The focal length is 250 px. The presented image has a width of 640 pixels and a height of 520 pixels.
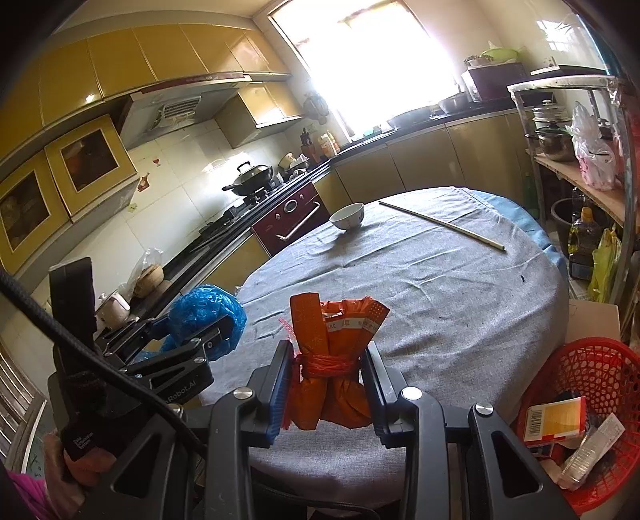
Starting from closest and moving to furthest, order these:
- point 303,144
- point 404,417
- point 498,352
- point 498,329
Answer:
point 404,417 → point 498,352 → point 498,329 → point 303,144

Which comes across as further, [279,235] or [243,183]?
[243,183]

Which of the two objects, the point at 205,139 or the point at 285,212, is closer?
the point at 285,212

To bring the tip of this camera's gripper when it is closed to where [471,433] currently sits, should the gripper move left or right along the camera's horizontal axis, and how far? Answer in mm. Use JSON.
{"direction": "right", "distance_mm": 48}

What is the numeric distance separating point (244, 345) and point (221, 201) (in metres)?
1.322

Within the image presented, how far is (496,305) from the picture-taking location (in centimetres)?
27.8

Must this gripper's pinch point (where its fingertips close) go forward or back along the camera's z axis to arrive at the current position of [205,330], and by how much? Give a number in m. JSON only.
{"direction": "forward", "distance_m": 0.048}

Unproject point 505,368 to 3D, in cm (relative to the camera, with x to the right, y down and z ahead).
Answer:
(19.8, 9.5, 20.4)

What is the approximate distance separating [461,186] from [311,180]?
0.976 metres

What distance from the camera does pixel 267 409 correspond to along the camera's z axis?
0.074 metres

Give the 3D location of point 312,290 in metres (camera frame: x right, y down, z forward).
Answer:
(-0.028, 0.019, 0.572)

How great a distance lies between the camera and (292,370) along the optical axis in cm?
10.9

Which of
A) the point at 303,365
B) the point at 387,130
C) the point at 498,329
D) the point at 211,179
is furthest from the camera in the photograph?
the point at 387,130

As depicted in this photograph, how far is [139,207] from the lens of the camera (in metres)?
1.051

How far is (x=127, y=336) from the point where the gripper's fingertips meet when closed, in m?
0.177

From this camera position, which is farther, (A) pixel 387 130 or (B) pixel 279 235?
(A) pixel 387 130

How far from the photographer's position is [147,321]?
18.6cm

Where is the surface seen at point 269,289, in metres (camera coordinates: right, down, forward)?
(-0.155, 0.022, 0.694)

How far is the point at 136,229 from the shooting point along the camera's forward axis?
3.402 feet

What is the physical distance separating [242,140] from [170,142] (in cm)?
55.7

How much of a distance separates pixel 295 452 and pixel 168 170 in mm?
1613

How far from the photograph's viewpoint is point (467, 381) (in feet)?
0.736

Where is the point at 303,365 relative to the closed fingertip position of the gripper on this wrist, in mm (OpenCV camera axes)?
(-11, 2, -19)

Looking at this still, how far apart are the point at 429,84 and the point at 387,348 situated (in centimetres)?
218.3

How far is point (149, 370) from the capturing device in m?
0.128

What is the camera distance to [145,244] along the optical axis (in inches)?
42.45

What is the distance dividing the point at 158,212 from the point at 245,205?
550 millimetres
